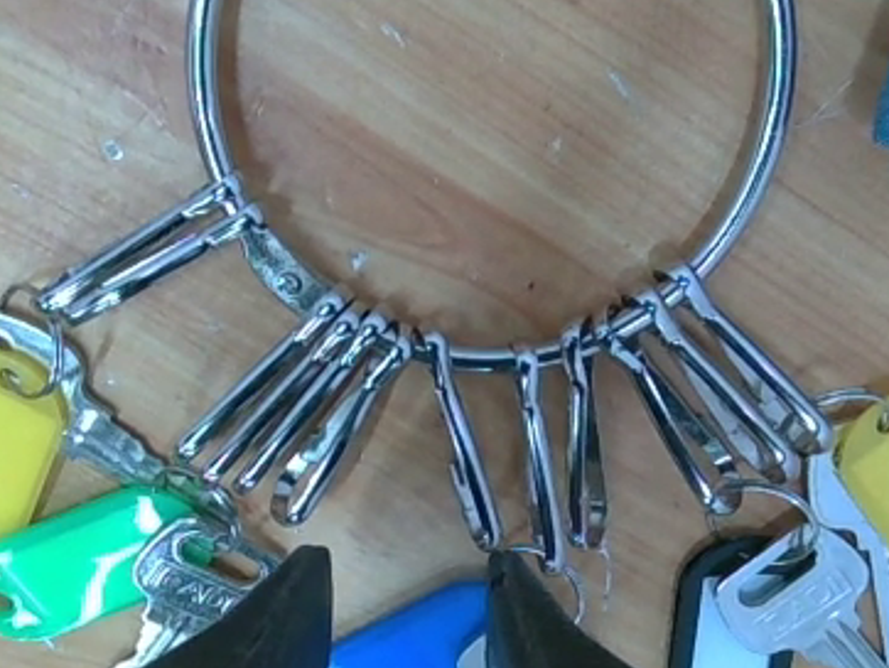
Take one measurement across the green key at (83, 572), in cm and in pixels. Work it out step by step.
True size ≈ 2.0 cm
Edge pixels: (60, 513), (101, 615)
Size in pixels = √((101 − 60)² + (615 − 513)²) = 110 px
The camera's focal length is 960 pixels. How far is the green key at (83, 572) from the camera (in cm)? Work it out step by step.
Depth = focal length × true size ÷ size in pixels = 960 × 2.0 ÷ 110 = 17.5 cm
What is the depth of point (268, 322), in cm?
15.2
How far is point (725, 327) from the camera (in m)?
0.145
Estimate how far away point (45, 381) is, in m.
0.155
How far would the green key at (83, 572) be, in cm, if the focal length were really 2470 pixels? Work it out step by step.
Depth = focal length × true size ÷ size in pixels = 2470 × 2.0 ÷ 110 = 44.9 cm
